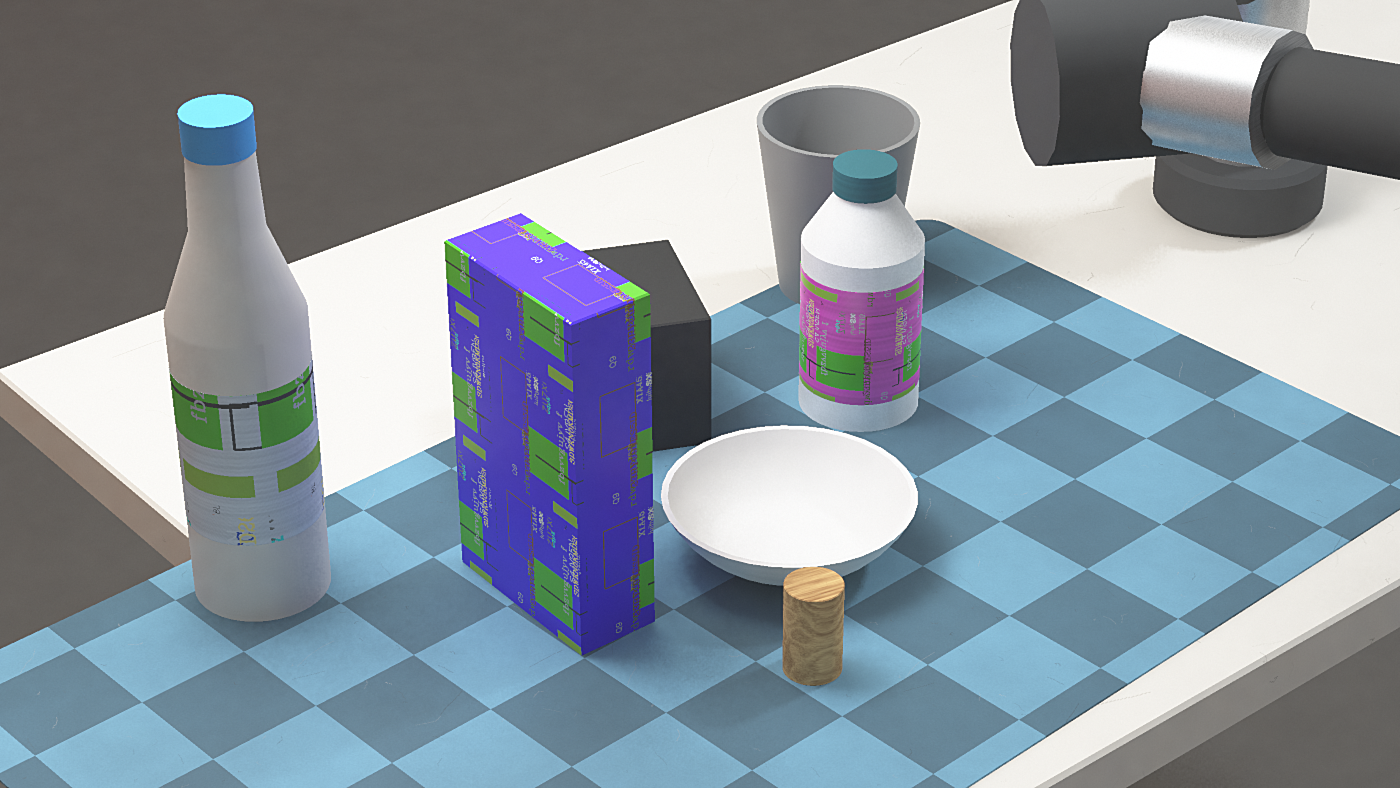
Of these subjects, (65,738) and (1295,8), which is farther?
(1295,8)

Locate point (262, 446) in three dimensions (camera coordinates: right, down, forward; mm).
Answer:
(-183, 22, 1210)

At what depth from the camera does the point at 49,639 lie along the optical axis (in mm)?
1245

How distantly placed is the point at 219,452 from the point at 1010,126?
0.620 meters

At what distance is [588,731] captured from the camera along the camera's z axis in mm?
1189

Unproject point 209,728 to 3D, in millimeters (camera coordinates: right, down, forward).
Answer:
(-202, 138, 1192)

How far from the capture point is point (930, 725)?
46.91 inches

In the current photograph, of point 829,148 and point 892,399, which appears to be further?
point 829,148

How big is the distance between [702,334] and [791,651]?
194mm

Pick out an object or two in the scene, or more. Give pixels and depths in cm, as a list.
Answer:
- bottle [861, 300]: 134.7 cm
- box [553, 429]: 118.6 cm

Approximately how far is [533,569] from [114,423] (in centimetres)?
26.9

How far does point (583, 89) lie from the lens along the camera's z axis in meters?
3.556

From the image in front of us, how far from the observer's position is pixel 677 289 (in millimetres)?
1362

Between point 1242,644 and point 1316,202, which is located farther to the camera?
point 1316,202

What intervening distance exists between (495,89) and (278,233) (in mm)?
432

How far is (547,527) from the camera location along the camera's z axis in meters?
1.218

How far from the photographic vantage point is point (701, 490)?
131.3 cm

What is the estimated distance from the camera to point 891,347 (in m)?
1.364
